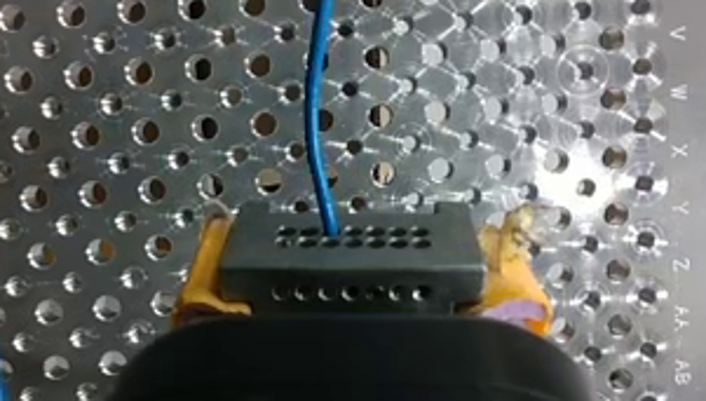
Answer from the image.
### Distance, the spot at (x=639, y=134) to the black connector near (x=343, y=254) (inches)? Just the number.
6.5

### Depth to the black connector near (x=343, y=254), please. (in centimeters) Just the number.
11.5

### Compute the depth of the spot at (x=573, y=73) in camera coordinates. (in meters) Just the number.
0.240

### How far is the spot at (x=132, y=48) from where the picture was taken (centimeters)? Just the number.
23.5

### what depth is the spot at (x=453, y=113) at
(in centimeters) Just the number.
24.0

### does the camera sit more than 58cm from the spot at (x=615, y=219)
No

